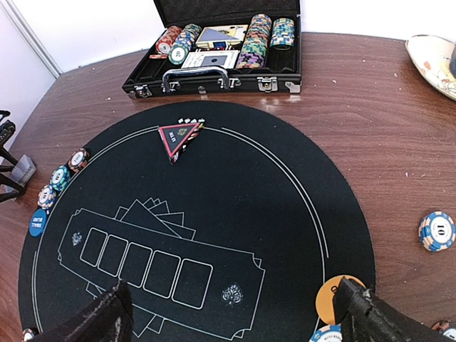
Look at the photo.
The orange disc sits 13.2 cm from the gripper's fingertips.
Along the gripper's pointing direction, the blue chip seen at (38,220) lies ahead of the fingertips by 17.6 cm.
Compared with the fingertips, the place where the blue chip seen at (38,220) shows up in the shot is higher.
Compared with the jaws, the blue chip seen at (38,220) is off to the left.
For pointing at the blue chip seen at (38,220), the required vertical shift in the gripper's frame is down.
